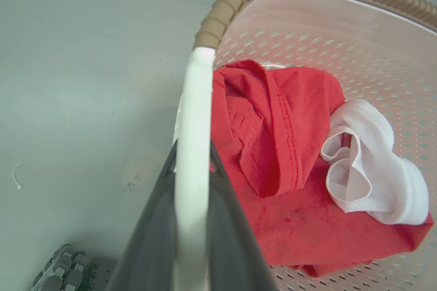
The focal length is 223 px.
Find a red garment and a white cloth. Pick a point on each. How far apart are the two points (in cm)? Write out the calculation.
Red garment: pixel (277, 145), depth ≈ 16.6 cm
White cloth: pixel (364, 167), depth ≈ 18.3 cm
Gap across the image ≈ 8.4 cm
Depth gap = 18.3 - 16.6 = 1.7 cm
Distance = sqrt(gap across the image^2 + depth gap^2) = sqrt(8.4^2 + 1.7^2) = 8.6 cm
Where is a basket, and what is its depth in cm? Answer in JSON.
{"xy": [355, 48], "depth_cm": 18.5}
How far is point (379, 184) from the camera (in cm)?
17.9
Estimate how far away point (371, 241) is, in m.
0.182
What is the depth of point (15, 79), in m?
0.315
